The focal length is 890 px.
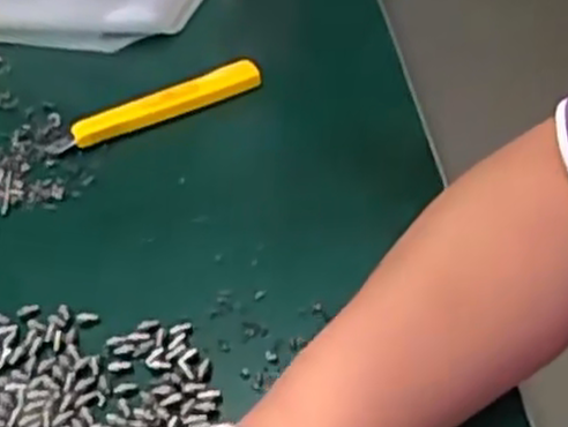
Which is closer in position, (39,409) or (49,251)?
(39,409)

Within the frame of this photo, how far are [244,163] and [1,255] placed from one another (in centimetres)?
13.6

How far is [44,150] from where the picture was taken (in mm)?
524

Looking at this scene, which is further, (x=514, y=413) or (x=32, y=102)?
(x=32, y=102)

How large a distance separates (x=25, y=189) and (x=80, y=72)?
11.0 centimetres

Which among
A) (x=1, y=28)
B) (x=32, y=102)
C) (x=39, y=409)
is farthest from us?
(x=1, y=28)

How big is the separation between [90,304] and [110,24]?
25.0 centimetres

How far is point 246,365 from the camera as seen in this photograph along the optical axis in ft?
1.26

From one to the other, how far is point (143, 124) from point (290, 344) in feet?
0.65

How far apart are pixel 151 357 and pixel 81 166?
16.1cm

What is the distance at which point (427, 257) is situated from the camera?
1.110 feet

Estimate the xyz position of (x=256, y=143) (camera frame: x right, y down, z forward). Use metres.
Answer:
(-0.015, -0.040, 0.510)

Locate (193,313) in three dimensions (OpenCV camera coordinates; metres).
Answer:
(-0.041, 0.046, 0.407)

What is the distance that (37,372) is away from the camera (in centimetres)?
39.4

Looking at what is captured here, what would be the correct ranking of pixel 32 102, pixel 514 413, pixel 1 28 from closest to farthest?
pixel 514 413 → pixel 32 102 → pixel 1 28

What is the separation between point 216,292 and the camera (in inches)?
16.36

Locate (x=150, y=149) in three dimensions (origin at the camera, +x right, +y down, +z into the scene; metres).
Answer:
(-0.076, -0.036, 0.510)

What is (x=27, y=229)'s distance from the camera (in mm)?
475

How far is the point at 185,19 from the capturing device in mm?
596

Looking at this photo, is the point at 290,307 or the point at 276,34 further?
the point at 276,34

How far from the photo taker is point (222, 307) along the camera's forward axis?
409 millimetres

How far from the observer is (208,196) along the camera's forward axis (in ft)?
1.55

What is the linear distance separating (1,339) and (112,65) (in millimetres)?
227
